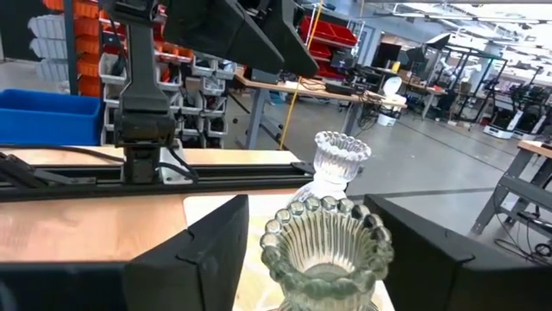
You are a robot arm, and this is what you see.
Q1. The spot at <52, 204> is less than 640 mm from camera, true?
(1) No
(2) Yes
A1. (2) Yes

Q2. The spot at <511, 60> and the spot at <285, 218>: which is further from the camera?
(1) the spot at <511, 60>
(2) the spot at <285, 218>
A2. (1) the spot at <511, 60>

Q3. In this image, which is closer: the spot at <325, 206> or the spot at <335, 123>?
(1) the spot at <325, 206>
(2) the spot at <335, 123>
A3. (1) the spot at <325, 206>

Q4. Checking: how far is the spot at <278, 64> from my camera right now?
(1) 89 mm
(2) 179 mm
A4. (2) 179 mm

Q5. i need the depth for the spot at <428, 53>
(1) 1511 mm
(2) 2829 mm
(3) 9918 mm
(4) 5297 mm
A5. (4) 5297 mm

Q6. How far off is the spot at <278, 64> from the spot at <325, 206>?
(1) 509 mm
(2) 236 mm
(3) 110 mm
(4) 51 mm
A6. (3) 110 mm

